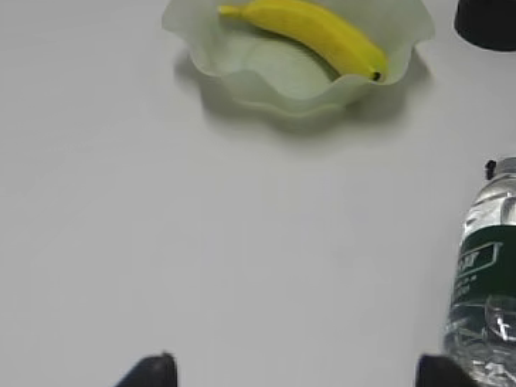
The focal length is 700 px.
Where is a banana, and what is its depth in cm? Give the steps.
Pixel: (308, 23)
Edges: (301, 43), (319, 6)
Span in the image = sqrt((319 - 301)^2 + (43 - 6)^2) = 41 px
True span: about 3.4 cm
Distance = focal length * true span / span in the image = 700 * 3.4 / 41 = 58.0 cm
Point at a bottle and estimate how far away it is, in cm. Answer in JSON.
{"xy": [506, 296], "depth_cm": 36.9}
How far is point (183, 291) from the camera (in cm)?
43.7
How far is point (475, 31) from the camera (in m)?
0.618
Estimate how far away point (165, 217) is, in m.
0.479
